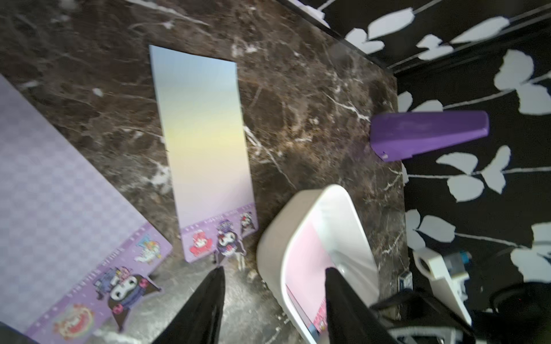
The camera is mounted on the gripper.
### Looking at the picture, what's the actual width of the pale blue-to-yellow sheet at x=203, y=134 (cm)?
9.3

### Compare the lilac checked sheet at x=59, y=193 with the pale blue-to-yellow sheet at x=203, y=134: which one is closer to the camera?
lilac checked sheet

